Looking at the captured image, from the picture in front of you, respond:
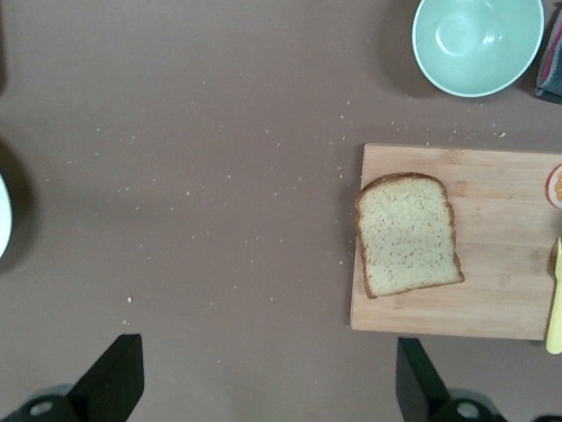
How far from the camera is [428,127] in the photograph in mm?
469

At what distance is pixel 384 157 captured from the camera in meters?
0.473

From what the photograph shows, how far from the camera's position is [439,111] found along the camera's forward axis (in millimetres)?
462

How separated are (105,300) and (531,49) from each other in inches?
22.71

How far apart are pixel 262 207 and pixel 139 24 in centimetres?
24.3

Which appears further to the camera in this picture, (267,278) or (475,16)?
(267,278)

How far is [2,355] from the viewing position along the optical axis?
639 millimetres

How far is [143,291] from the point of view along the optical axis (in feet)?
1.900

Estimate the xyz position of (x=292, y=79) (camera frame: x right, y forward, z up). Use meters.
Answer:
(0.012, 0.466, 0.144)

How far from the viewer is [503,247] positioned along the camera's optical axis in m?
0.493

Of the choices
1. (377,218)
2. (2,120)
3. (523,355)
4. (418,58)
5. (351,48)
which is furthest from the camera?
(523,355)

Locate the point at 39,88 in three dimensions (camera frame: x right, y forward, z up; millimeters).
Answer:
(-276, 499, 140)

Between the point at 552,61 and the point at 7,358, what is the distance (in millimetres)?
787

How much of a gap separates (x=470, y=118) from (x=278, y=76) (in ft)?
0.710

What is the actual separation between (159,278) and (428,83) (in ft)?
1.329

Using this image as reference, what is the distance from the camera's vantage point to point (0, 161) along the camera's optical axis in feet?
1.759

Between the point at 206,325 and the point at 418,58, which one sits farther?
the point at 206,325

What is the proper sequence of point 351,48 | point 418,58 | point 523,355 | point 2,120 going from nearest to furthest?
point 418,58, point 351,48, point 2,120, point 523,355

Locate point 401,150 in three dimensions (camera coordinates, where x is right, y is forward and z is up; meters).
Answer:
(0.133, 0.468, 0.067)

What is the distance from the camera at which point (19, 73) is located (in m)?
0.495

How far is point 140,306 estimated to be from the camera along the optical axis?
0.587 m

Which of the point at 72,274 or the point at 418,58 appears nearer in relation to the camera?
the point at 418,58

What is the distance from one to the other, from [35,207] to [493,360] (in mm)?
620
